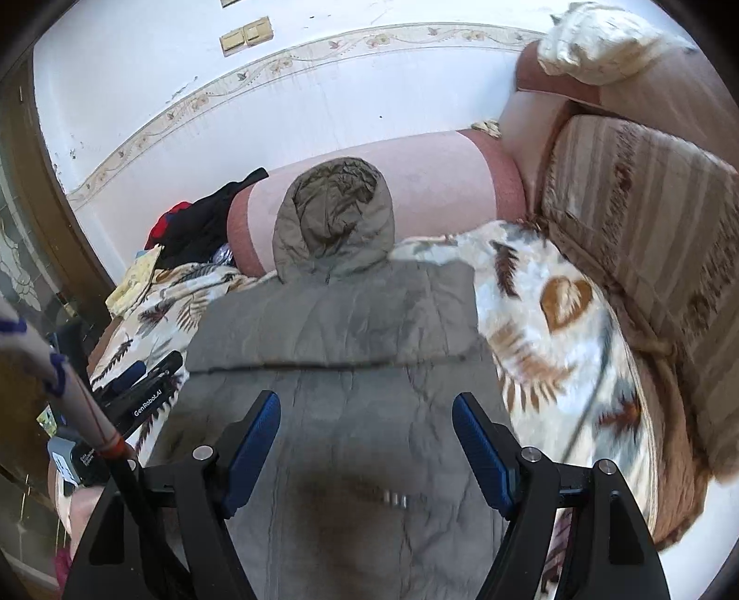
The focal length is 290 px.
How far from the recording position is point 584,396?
0.966ft

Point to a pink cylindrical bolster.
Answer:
[441,183]

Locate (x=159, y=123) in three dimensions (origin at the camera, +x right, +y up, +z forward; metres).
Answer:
(-0.751, 0.660, 0.676)

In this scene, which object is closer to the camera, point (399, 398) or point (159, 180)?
point (399, 398)

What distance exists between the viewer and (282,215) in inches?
22.72

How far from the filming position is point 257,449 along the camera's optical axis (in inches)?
3.17

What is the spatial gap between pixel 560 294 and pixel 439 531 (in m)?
0.430

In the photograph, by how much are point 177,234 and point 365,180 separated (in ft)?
2.218

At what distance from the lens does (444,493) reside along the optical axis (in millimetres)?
234

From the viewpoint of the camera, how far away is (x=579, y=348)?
352mm

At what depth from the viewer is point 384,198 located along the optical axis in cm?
55.4

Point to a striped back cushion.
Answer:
(651, 221)

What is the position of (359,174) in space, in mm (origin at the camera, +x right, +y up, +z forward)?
(-21, 275, 588)

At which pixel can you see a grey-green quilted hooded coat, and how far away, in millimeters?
[352, 417], 337 millimeters

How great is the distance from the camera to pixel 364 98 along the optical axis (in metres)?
0.727

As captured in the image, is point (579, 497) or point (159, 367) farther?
point (159, 367)

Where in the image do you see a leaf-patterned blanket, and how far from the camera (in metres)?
(549, 333), 0.382 metres

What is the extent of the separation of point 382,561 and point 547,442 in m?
0.229

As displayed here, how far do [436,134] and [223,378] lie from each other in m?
0.825

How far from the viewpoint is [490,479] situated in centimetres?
6.7

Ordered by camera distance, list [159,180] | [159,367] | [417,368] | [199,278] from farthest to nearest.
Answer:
[159,180] → [199,278] → [417,368] → [159,367]
